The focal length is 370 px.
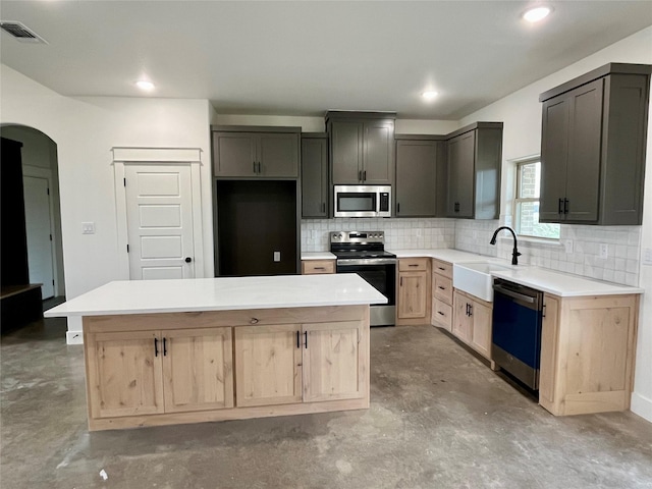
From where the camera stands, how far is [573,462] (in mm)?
2086

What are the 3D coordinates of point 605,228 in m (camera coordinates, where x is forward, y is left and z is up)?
(2.79, -2.13, 0.12)

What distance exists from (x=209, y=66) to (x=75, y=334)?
3.16 metres

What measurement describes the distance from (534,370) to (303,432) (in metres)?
1.75

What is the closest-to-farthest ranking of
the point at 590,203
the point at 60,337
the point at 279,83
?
the point at 590,203 < the point at 279,83 < the point at 60,337

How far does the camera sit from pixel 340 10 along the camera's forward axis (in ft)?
7.41

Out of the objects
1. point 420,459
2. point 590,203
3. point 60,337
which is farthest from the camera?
point 60,337

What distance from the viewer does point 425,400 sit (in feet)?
9.10

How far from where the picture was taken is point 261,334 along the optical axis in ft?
7.98

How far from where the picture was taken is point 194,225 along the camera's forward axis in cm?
411

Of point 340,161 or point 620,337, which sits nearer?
point 620,337

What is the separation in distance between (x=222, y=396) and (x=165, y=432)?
1.35 feet

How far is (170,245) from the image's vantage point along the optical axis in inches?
162

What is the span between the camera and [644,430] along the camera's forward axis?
2.38 m

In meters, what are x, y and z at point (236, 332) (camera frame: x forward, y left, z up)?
(2.41, 0.59, -0.58)

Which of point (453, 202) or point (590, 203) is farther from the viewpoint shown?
point (453, 202)

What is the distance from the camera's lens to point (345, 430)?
2395 millimetres

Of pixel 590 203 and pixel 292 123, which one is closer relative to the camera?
pixel 590 203

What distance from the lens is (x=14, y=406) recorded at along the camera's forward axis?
8.93 ft

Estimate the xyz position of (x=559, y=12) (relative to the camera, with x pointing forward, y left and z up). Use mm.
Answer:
(2266, -1443, 1430)

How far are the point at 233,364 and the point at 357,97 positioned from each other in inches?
118

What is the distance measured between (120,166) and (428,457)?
395 cm

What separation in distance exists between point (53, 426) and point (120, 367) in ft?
2.29
